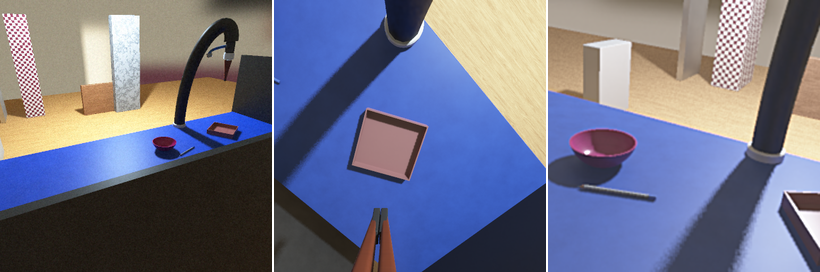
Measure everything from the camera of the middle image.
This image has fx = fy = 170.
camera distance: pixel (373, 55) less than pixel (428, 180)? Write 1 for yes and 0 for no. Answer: 1
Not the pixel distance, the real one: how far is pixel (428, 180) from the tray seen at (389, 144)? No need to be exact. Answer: 16 centimetres
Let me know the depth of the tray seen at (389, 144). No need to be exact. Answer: 47 centimetres
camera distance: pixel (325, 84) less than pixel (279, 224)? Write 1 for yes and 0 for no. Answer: 1
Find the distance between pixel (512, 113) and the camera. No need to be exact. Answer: 112 centimetres
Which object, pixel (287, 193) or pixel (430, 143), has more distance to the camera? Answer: pixel (287, 193)
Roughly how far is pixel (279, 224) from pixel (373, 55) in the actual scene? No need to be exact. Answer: 78 centimetres
